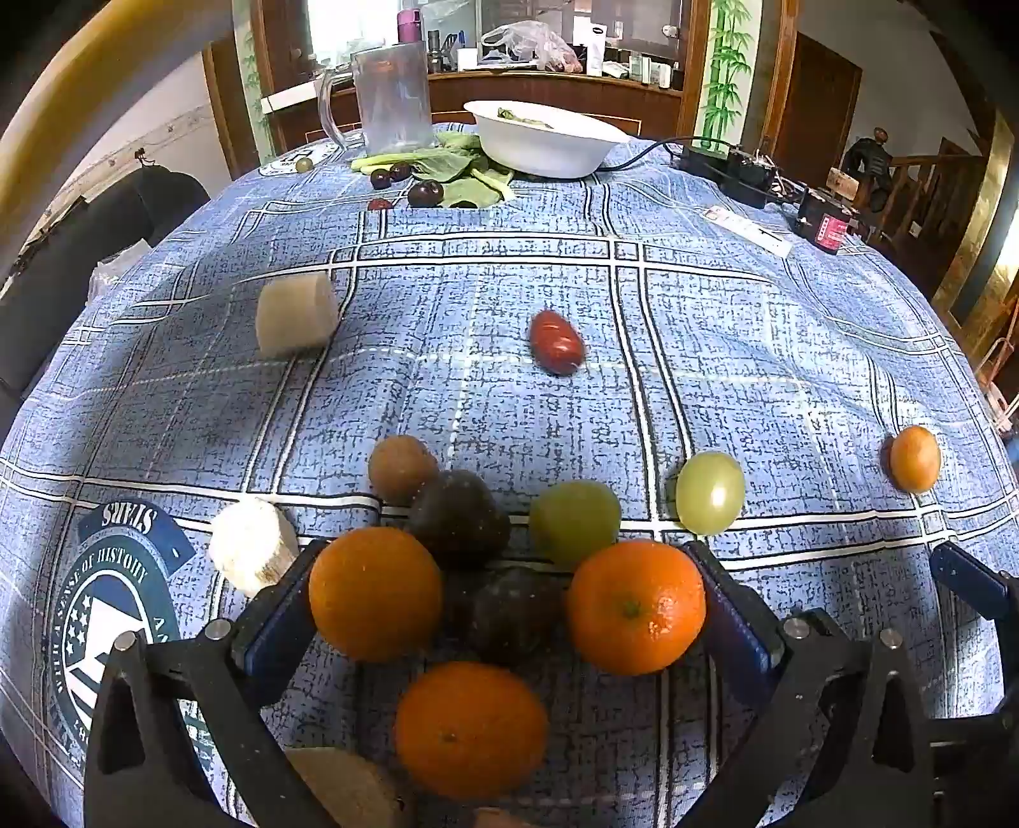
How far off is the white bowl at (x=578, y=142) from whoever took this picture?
24.6 centimeters

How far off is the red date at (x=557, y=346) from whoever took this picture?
14.6 centimeters

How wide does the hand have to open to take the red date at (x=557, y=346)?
1.9 centimeters

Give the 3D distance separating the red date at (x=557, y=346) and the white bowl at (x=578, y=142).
22.2 centimeters

